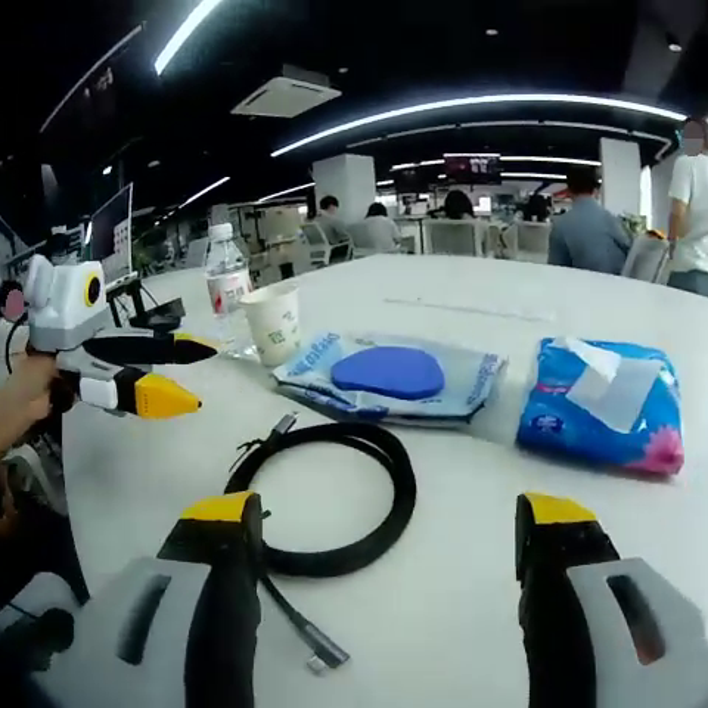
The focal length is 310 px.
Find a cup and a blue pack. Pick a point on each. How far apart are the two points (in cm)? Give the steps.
Cup: at (270, 309), depth ≈ 32.7 cm
Blue pack: at (601, 404), depth ≈ 16.6 cm
Difference across the image ≈ 27.9 cm
Depth difference = 32.7 - 16.6 = 16.1 cm
Total distance = sqrt(difference across the image^2 + depth difference^2) = sqrt(27.9^2 + 16.1^2) = 32.2 cm
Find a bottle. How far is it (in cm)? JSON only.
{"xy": [224, 264], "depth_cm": 35.2}
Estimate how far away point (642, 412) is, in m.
0.145
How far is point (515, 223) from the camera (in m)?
2.507
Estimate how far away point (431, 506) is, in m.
0.171
